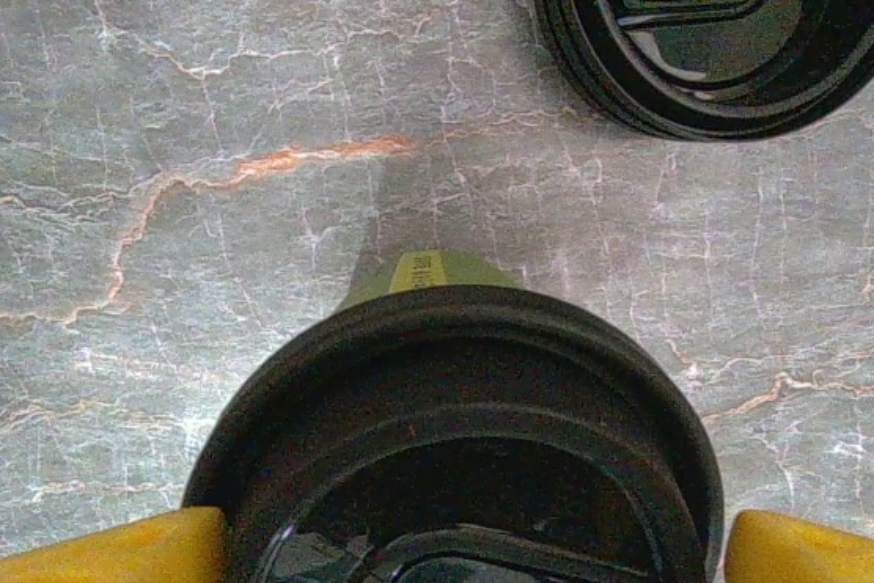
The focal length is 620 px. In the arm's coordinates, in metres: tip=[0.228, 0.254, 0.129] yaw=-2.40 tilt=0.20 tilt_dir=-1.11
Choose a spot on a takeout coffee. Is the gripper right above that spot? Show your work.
Takeout coffee: at (459, 505)
Spot straight below the gripper: (482, 540)
Gap right in the image ≈ -0.003 m
Gap up in the image ≈ 0.010 m
Image right, in the arm's axes = (cos(yaw), sin(yaw)) = (cos(-2.40), sin(-2.40)) = (-0.737, -0.675)
Image up, in the arm's axes = (-sin(yaw), cos(yaw)) = (0.675, -0.737)
Move = gap right × image right + gap up × image up = -0.003 × (-0.737, -0.675) + 0.010 × (0.675, -0.737) = (0.009, -0.005) m
Target = tip + move = (0.228, 0.254) + (0.009, -0.005) = (0.237, 0.249) m
Distance to move = √(0.009² + (-0.005)²) = 0.010 m
Lined up (within 0.02 m)? 0.010 < 0.02, so yes
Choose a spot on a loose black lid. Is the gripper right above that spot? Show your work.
Loose black lid: at (733, 24)
Spot straight below the gripper: (482, 540)
Gap right in the image ≈ 0.071 m
Gap up in the image ≈ 0.088 m
Image right, in the arm's axes = (cos(yaw), sin(yaw)) = (cos(-2.40), sin(-2.40)) = (-0.737, -0.675)
Image up, in the arm's axes = (-sin(yaw), cos(yaw)) = (0.675, -0.737)
Move = gap right × image right + gap up × image up = 0.071 × (-0.737, -0.675) + 0.088 × (0.675, -0.737) = (0.007, -0.113) m
Target = tip + move = (0.228, 0.254) + (0.007, -0.113) = (0.235, 0.141) m
Distance to move = √(0.007² + (-0.113)²) = 0.113 m
Lined up (within 0.02 m)? 0.113 ≥ 0.02, so no
